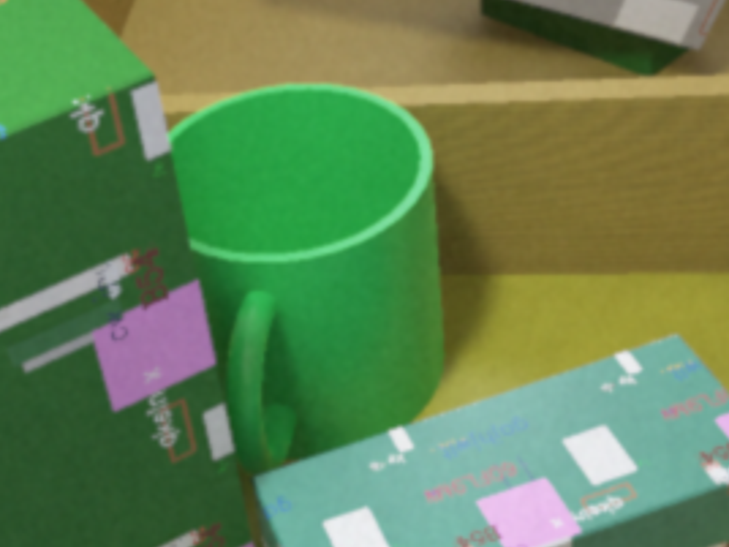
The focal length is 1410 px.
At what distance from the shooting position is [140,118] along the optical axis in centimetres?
29.1

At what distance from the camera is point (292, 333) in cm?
41.7

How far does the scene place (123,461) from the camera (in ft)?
1.131

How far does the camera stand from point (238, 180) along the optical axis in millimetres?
480

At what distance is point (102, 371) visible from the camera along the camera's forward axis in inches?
12.77

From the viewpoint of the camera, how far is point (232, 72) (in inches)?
24.52

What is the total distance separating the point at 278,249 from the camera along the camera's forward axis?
506 millimetres

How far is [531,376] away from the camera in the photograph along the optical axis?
0.475 metres

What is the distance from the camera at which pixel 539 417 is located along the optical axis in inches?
15.58

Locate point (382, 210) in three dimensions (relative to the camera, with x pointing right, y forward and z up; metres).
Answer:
(0.006, 0.484, 0.021)

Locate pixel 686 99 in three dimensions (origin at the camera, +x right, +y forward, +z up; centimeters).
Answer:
(10.0, 45.8, 5.5)
